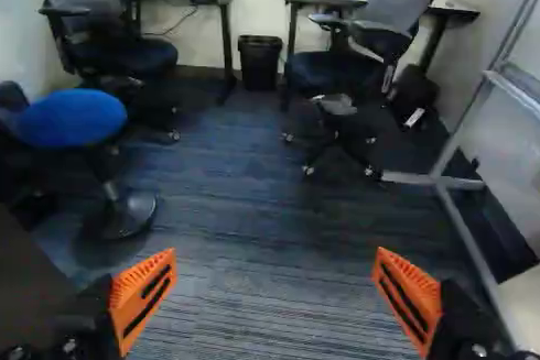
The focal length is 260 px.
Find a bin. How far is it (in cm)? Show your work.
Position in the image: (260, 63)
Endpoints: (240, 63), (277, 63)
Size in the image = 277 − 240 = 37 px
True size ≈ 31.4 cm
Distance = focal length × true size ÷ size in the image = 260 × 31.4 ÷ 37 = 220.6 cm
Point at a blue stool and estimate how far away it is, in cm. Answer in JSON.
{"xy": [73, 122], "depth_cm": 81.1}
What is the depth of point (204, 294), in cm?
101.7
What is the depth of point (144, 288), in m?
0.147
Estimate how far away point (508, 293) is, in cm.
97.2
